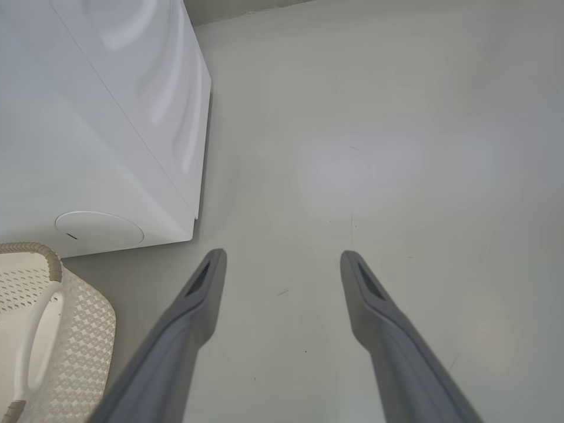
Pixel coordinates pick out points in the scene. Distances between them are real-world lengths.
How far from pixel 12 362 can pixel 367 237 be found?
528 millimetres

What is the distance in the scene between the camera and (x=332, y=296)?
0.362m

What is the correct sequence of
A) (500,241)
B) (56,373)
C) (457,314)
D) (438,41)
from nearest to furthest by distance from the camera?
(56,373)
(457,314)
(500,241)
(438,41)

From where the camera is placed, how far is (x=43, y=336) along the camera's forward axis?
0.864 feet

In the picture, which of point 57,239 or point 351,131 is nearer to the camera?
point 57,239

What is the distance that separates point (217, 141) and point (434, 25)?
55.6cm

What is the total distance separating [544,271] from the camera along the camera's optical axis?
33.8cm

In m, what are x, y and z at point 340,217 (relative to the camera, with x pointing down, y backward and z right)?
(0.008, -0.420, 0.085)

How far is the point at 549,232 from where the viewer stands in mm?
361

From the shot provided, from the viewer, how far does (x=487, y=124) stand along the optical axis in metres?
0.470

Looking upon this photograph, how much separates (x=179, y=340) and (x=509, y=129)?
574 millimetres

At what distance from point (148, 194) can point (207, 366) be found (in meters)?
0.215

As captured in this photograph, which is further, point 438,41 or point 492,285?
point 438,41

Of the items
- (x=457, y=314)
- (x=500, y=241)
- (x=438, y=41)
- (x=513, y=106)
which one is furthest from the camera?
(x=438, y=41)

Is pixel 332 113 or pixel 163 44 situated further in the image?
pixel 332 113

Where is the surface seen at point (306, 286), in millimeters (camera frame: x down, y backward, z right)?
(98, -374, 32)

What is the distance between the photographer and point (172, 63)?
0.413 m

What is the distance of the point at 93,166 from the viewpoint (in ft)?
0.888

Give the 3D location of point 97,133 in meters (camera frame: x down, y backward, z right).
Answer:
(-0.068, -0.241, -0.159)

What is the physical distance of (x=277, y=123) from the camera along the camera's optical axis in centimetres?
54.8

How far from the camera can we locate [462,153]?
447 mm

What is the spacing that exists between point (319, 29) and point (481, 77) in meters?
0.386

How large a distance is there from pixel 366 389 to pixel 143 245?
13.63 inches
